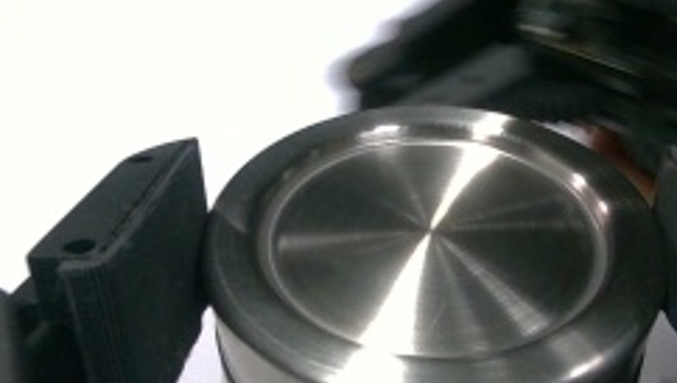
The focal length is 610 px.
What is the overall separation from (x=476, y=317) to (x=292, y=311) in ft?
0.087

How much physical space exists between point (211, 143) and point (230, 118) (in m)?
0.023

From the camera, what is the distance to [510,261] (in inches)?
3.63

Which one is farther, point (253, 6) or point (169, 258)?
point (253, 6)

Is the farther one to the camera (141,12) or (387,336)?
(141,12)

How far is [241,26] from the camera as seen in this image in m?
0.429

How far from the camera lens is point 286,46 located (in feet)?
1.350

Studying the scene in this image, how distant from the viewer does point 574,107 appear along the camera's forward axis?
7.22 inches

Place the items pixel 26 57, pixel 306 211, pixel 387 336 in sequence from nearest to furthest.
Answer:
pixel 387 336 → pixel 306 211 → pixel 26 57

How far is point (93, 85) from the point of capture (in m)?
0.395

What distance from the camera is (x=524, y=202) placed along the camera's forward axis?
10.1 cm

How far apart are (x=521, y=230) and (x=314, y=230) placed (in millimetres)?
34

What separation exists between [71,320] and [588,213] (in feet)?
0.260

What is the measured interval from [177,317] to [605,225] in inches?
2.76

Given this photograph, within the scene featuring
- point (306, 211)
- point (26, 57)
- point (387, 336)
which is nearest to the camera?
point (387, 336)

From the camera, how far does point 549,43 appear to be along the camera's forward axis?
184 mm

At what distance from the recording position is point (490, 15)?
0.670 feet

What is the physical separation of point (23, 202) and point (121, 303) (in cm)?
28.8

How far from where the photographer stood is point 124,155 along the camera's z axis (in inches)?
13.78

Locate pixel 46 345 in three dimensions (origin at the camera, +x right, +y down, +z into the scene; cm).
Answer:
(-3.5, 1.9, 7.5)

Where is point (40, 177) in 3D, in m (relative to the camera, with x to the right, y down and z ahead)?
(-0.159, -0.007, 0.342)

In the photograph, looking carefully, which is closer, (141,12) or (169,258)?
(169,258)

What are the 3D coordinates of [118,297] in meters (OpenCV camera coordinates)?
(-0.027, 0.013, 0.077)
